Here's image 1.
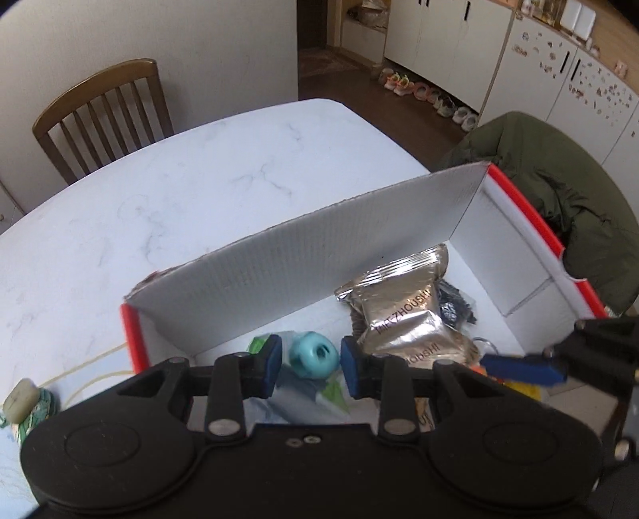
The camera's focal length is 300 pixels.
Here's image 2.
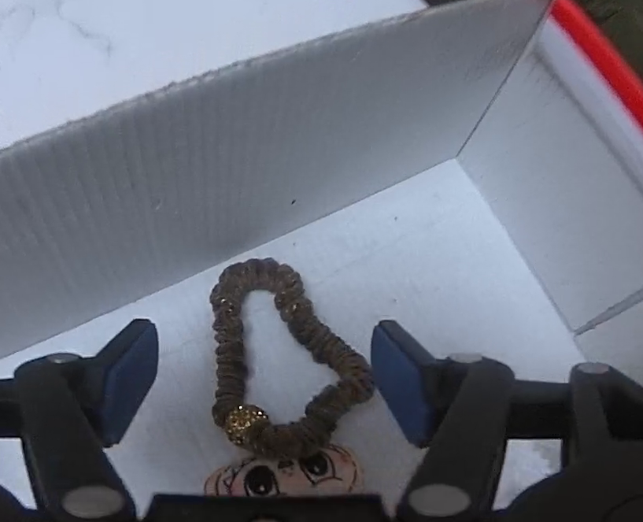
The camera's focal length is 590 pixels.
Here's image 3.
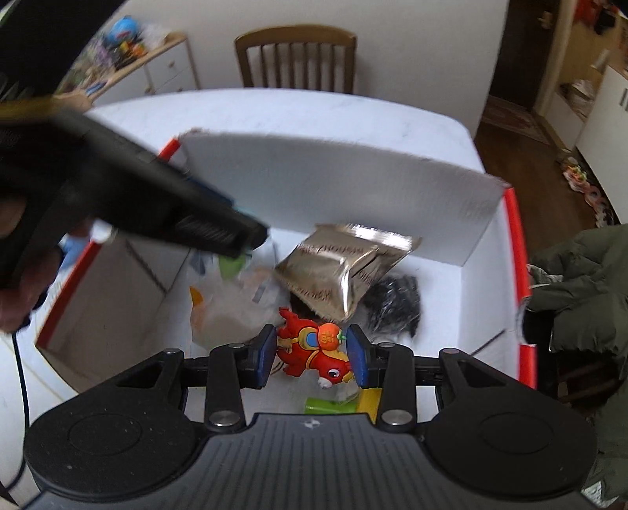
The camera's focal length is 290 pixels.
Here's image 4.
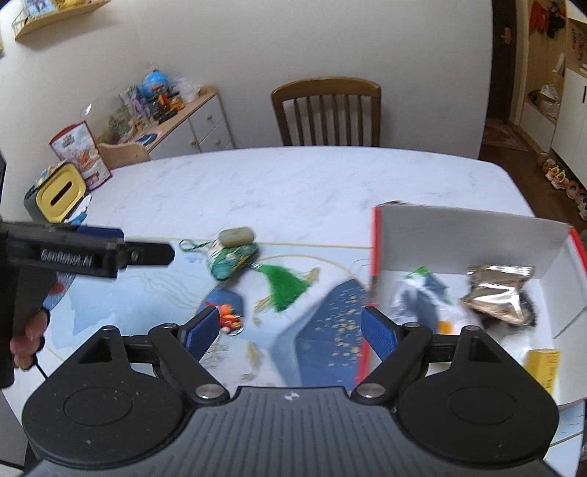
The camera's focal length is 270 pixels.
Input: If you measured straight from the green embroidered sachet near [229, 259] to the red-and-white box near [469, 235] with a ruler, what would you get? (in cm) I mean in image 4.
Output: 30.4
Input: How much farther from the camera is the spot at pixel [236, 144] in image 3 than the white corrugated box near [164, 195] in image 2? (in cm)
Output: 5.4
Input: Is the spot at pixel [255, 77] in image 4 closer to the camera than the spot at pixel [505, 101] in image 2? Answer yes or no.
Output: No
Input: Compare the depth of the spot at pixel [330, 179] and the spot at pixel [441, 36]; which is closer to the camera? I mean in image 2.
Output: spot at pixel [441, 36]
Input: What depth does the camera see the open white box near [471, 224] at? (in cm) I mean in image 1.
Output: 24.7
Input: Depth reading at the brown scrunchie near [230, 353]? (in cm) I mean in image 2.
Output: 20.6
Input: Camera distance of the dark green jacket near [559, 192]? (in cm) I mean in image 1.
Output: 43.4
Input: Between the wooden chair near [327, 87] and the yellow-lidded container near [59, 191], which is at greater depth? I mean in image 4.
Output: wooden chair
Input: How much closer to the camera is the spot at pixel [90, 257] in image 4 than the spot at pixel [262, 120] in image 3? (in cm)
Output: 30.0
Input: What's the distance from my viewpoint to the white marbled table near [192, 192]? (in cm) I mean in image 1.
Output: 31.8
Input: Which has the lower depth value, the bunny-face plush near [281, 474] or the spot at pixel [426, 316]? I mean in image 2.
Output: bunny-face plush near [281, 474]
